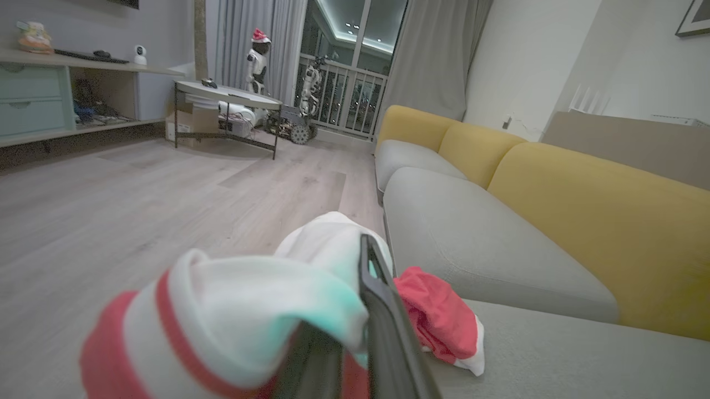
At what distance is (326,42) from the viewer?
3.92 meters

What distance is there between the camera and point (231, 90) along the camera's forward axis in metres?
2.41

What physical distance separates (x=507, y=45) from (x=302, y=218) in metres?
2.84

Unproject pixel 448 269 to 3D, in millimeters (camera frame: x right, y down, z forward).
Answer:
(242, 180, 715)

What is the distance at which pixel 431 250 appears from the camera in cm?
81.4

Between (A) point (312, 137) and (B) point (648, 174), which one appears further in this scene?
(A) point (312, 137)

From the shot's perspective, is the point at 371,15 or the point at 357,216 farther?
the point at 371,15

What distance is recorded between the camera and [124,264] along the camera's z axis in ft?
2.97

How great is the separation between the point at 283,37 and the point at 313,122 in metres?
1.11

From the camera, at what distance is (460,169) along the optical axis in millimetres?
2252

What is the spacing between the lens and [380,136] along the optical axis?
10.349 feet

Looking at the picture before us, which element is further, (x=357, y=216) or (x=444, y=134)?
(x=444, y=134)

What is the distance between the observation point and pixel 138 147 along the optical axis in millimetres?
1947

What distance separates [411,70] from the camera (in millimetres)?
3632

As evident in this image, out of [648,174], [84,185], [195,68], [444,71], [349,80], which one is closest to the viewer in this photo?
[648,174]

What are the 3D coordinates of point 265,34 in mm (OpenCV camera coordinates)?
(-1119, -2090, 3481)

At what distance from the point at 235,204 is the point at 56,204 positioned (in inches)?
28.20

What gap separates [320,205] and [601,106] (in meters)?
2.02

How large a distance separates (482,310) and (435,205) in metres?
0.58

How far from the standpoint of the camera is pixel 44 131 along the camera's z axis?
51.99 inches

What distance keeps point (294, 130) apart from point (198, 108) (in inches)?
49.35

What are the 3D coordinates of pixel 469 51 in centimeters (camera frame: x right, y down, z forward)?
(147.8, -190.4, 353.1)

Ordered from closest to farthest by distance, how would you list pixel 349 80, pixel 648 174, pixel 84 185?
pixel 648 174 < pixel 84 185 < pixel 349 80
